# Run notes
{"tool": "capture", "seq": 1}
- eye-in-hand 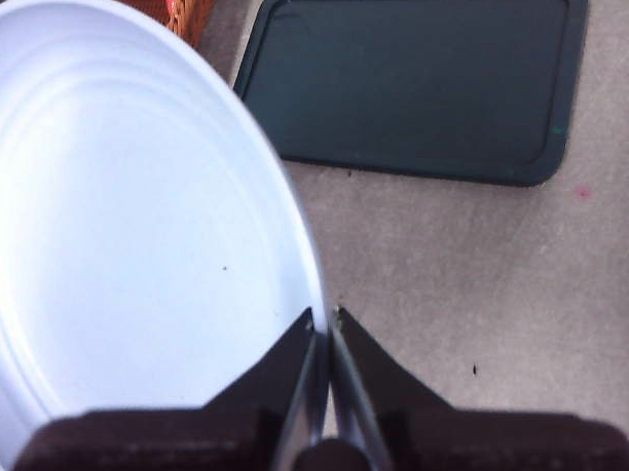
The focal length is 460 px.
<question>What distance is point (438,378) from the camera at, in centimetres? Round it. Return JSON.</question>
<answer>{"value_cm": 30}</answer>
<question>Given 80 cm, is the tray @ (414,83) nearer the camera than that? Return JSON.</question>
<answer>{"value": true}</answer>
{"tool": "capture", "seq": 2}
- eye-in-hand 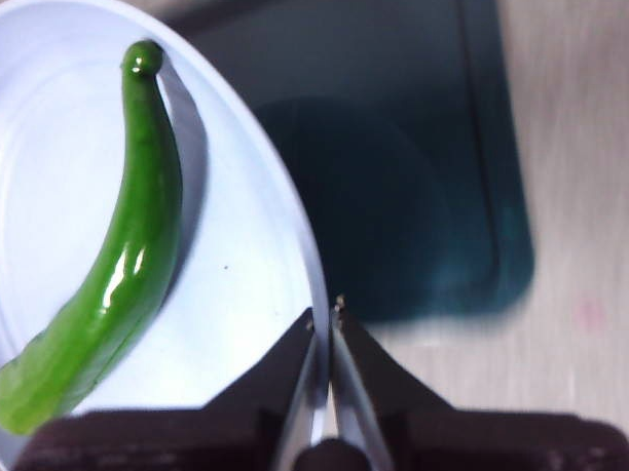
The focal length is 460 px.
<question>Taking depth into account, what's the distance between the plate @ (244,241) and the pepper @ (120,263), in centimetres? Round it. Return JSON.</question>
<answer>{"value_cm": 4}</answer>
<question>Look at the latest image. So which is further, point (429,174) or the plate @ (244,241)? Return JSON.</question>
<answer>{"value": "point (429,174)"}</answer>
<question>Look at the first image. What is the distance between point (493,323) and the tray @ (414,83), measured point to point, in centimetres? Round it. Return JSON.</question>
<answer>{"value_cm": 19}</answer>
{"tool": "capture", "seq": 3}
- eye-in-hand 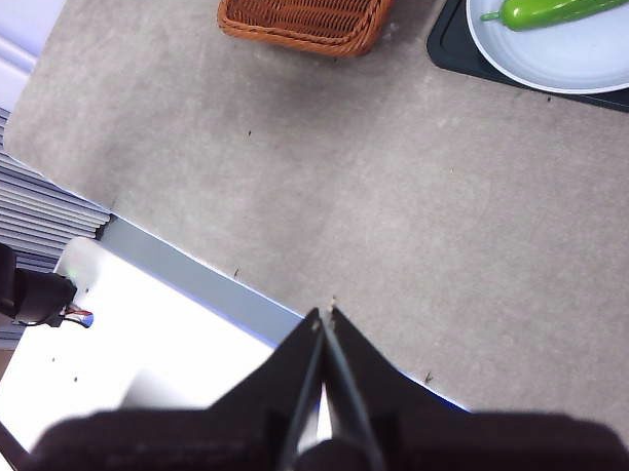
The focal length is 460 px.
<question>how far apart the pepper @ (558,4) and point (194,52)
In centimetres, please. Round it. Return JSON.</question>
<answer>{"value_cm": 42}</answer>
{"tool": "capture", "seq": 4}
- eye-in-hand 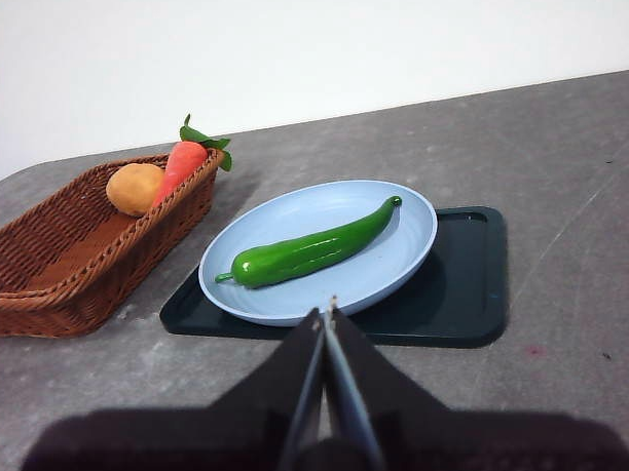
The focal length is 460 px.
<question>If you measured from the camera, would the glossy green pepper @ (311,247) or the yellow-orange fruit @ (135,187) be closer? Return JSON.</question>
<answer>{"value": "glossy green pepper"}</answer>
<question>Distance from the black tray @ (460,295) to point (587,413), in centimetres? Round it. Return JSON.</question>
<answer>{"value_cm": 11}</answer>
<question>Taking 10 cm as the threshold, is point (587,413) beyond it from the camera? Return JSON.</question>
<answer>{"value": true}</answer>
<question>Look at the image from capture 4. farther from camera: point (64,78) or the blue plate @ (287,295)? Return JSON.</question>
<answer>{"value": "point (64,78)"}</answer>
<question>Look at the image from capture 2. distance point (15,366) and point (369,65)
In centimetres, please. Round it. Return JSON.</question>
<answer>{"value_cm": 18}</answer>
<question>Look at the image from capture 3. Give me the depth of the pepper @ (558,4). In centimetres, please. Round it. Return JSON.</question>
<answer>{"value_cm": 36}</answer>
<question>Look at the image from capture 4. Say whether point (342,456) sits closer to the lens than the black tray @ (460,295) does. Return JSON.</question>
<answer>{"value": true}</answer>
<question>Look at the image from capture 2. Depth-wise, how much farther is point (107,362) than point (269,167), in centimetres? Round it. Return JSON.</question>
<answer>{"value_cm": 6}</answer>
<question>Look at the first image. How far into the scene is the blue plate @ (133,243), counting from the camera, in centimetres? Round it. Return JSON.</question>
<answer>{"value_cm": 17}</answer>
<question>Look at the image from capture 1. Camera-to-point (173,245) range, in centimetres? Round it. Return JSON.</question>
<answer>{"value_cm": 17}</answer>
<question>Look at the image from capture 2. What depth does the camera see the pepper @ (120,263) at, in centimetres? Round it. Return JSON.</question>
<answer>{"value_cm": 15}</answer>
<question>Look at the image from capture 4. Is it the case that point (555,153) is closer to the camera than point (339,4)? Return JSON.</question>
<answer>{"value": true}</answer>
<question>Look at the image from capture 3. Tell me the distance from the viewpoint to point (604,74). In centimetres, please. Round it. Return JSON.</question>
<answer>{"value_cm": 35}</answer>
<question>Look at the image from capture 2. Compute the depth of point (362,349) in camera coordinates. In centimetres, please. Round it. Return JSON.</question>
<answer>{"value_cm": 10}</answer>
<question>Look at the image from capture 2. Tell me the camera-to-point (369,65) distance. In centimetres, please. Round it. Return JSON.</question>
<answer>{"value_cm": 20}</answer>
